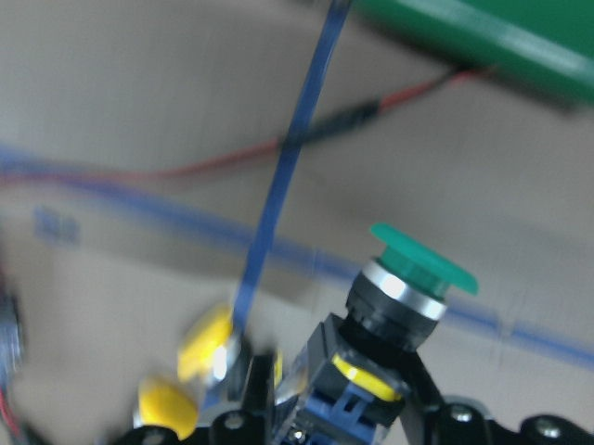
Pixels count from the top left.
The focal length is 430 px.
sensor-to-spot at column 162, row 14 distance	24 cm
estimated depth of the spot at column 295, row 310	26 cm
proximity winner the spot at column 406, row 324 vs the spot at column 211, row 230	The spot at column 406, row 324
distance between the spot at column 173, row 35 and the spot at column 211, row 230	11 cm
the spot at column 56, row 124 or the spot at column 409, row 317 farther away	The spot at column 56, row 124
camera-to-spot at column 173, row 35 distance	25 cm
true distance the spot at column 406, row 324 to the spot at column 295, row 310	13 cm
